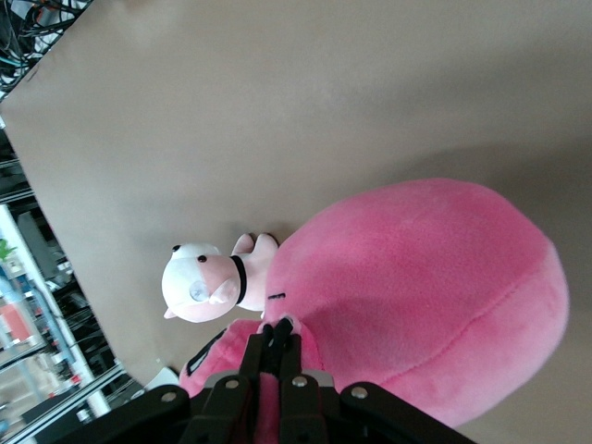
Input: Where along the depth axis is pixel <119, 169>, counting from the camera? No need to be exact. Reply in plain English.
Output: From where the picture was taken, pixel <119, 169> is about 832 mm away.
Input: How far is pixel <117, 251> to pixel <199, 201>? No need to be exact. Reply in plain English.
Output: The segment joining pixel <117, 251> and pixel <199, 201> has a length of 548 mm.
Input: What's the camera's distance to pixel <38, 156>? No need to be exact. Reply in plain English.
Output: Relative to the camera, pixel <38, 156> sits at a depth of 1222 mm.
